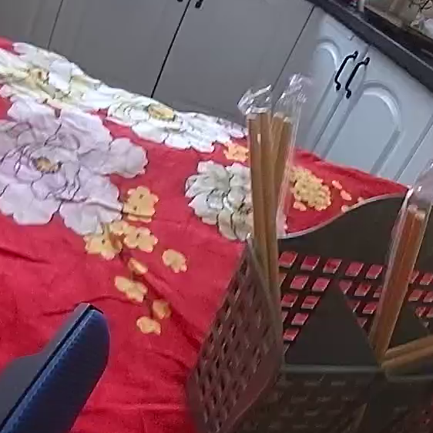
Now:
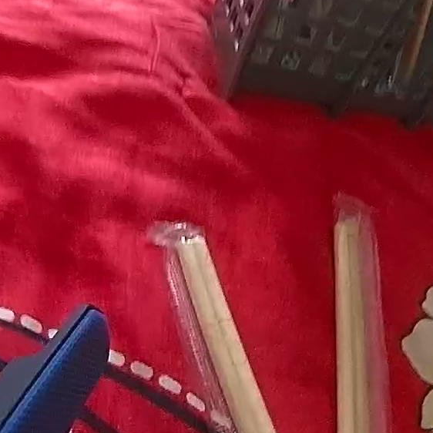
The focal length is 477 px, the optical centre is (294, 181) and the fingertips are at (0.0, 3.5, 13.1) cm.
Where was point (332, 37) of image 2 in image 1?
out of view
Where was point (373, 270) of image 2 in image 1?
out of view
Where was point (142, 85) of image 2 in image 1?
out of view
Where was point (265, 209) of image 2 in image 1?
out of view
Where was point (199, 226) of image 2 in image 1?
out of view
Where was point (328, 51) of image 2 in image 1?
out of view
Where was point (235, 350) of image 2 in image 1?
out of view
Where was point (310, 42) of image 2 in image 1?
out of view
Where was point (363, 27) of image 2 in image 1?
[312, 425]
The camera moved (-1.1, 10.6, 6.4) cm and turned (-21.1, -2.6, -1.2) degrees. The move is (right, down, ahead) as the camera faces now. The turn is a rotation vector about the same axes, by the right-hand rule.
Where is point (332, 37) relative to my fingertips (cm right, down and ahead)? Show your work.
Same point in image 1: out of view, so can't triangulate
Estimated depth: about 20.1 cm
Right of the camera: about 1.6 cm
Down from the camera: about -6.3 cm
From the fingertips = (right, down, depth) - fingertips = (1.6, -6.3, 20.1) - (0.0, 3.5, 13.1) = (1.6, -9.8, 7.0) cm
Between the fingers? no
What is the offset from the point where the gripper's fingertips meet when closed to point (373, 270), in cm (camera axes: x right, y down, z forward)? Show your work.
Same point in image 1: out of view, so can't triangulate
Estimated depth: about 17.6 cm
Right of the camera = (x - centre x) * depth / focal length = (373 - 294) * 17.6 / 477 = 2.9 cm
Down from the camera = (y - centre y) * depth / focal length = (270 - 181) * 17.6 / 477 = 3.3 cm
From the fingertips = (right, down, depth) - fingertips = (2.9, 3.3, 17.6) - (0.0, 3.5, 13.1) = (2.9, -0.2, 4.5) cm
Between the fingers? no
